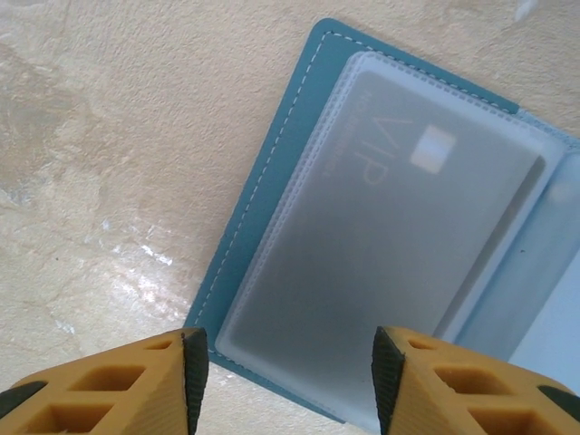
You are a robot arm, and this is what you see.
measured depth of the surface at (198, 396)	9 cm.
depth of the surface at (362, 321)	11 cm.
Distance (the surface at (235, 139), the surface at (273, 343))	6 cm.
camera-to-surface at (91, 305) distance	12 cm.
